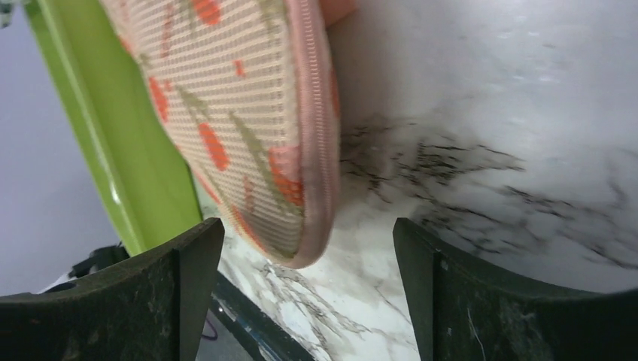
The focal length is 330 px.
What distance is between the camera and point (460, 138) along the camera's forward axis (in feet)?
0.39

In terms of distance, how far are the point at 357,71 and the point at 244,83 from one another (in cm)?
5.9

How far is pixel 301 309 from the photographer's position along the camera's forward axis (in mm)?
278

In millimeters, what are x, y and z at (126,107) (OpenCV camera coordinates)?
(-186, -72, 307)

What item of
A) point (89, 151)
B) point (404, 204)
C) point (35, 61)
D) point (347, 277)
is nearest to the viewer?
point (404, 204)

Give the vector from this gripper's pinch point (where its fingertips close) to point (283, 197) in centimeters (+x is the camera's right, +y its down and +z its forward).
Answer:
(-0.6, -1.3, -3.5)

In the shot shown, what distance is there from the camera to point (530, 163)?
4.12 inches

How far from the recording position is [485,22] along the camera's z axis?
0.329ft

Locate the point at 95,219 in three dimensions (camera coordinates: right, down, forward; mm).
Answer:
(-525, 85, 752)

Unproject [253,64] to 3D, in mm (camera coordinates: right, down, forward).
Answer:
(-21, -37, 100)

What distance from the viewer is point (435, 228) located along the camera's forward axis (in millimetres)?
142

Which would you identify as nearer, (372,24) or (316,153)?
(316,153)

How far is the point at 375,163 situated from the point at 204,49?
0.09 meters

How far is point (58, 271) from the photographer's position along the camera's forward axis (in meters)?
0.72

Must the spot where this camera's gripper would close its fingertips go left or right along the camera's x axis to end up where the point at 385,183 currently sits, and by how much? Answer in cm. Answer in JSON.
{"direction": "right", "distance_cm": 3.7}

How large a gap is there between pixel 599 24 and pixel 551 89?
0.059 ft

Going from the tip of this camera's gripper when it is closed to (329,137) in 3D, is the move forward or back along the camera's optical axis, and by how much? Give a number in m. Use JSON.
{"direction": "back", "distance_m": 0.050}

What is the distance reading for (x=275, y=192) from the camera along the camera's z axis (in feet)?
0.38

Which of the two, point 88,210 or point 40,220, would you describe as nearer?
point 40,220

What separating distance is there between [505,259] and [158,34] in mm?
169

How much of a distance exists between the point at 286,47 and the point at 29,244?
86.5cm

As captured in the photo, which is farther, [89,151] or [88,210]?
[88,210]

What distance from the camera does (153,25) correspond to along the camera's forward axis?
14.1 cm

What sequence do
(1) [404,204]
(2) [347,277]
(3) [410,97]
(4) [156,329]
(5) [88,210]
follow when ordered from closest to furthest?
(4) [156,329] < (3) [410,97] < (1) [404,204] < (2) [347,277] < (5) [88,210]

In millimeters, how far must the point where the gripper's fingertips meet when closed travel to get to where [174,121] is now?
80

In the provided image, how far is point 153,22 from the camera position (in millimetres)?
140

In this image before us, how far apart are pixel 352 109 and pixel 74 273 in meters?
0.56
